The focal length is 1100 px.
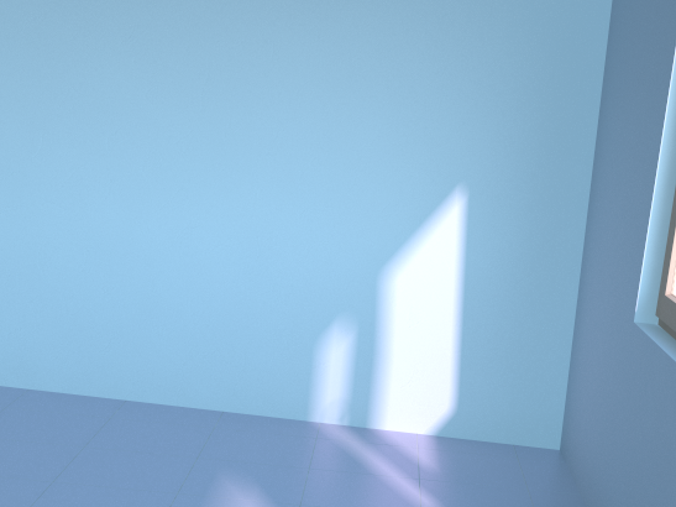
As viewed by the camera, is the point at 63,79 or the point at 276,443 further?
the point at 63,79

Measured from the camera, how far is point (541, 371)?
4.29 metres

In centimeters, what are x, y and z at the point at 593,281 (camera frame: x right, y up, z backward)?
(95, -10, -399)

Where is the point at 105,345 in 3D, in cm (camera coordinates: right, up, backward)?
(-91, -37, -443)

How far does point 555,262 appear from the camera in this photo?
14.1 ft

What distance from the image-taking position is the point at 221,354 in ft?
14.4

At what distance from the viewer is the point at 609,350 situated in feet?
11.7

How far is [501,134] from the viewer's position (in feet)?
14.1

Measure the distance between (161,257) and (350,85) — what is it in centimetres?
99

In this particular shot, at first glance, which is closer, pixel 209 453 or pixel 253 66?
pixel 209 453

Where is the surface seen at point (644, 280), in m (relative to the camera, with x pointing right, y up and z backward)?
(0.93, -0.08, -3.27)

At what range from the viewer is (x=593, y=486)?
3.58 meters

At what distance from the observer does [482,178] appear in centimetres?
430

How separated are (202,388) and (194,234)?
0.62 meters

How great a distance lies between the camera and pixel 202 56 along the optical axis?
14.2ft

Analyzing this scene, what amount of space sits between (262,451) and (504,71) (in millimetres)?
1731

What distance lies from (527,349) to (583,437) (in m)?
0.55

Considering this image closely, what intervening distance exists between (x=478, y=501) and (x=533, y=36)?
1.83m

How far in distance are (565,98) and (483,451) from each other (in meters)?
1.42

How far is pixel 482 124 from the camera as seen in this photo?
4.30 metres
